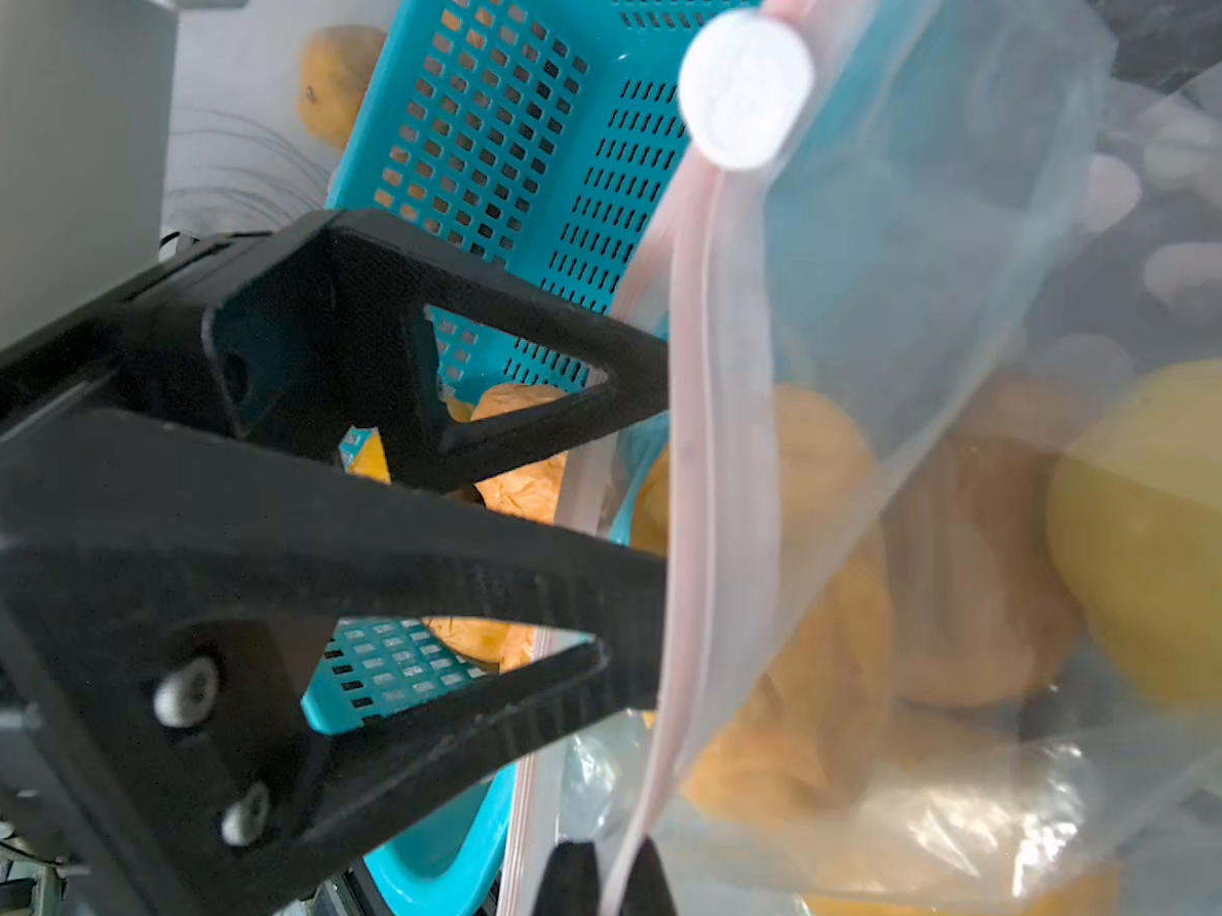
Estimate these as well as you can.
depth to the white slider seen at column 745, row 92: 8.0 cm.
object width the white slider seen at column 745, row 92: 1.6 cm.
